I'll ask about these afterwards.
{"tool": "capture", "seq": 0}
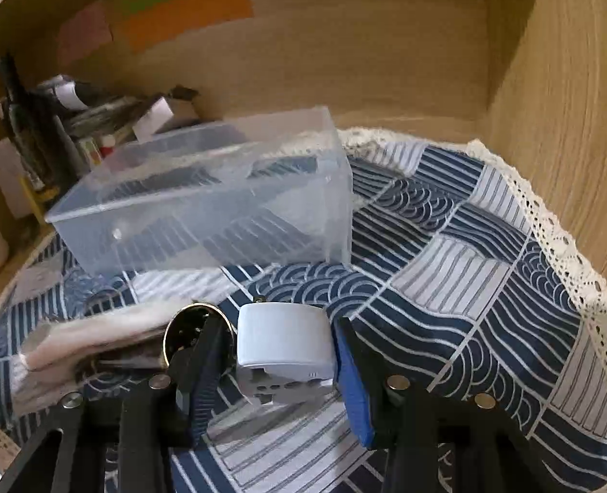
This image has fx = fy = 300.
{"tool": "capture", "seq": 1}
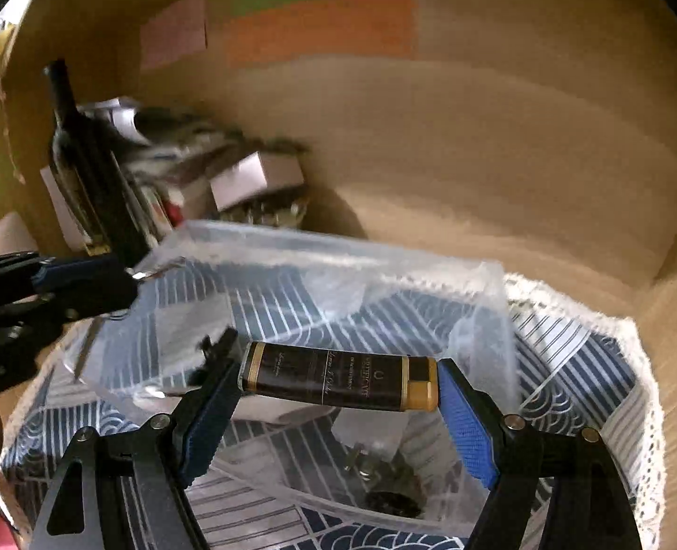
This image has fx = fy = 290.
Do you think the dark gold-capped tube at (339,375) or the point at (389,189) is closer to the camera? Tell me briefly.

the dark gold-capped tube at (339,375)

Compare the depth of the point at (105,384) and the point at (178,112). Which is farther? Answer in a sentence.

It would be the point at (178,112).

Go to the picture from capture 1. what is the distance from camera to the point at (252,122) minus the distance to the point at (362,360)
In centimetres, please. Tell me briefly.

Around 18.1 cm deeper.

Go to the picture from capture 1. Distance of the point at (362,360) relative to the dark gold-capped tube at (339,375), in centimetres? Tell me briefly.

About 1.1 cm.

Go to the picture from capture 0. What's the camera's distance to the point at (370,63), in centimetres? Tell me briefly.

Around 33.6 cm.

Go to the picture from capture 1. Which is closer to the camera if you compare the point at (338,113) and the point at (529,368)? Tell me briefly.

The point at (529,368), by the look of it.

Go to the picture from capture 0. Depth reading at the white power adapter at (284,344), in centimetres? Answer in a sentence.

I'd say 10.0 cm.

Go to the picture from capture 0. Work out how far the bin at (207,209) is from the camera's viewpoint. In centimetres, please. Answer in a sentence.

The depth is 19.0 cm.

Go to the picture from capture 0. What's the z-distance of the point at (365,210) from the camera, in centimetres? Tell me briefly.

Roughly 26.9 cm from the viewpoint.

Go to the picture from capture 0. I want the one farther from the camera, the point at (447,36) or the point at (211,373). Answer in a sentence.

The point at (447,36) is farther.

